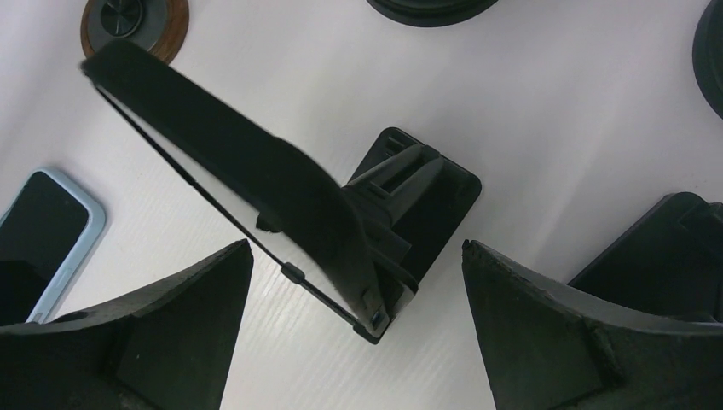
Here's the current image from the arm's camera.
If the phone @ [54, 219] were pushed directly away from the centre of the photo, which way would it move in the image, right or left?
left
Suppose the image were accidentally flipped left-to-right. On which side of centre would the light blue case @ [81, 248] then be, left or right?
right
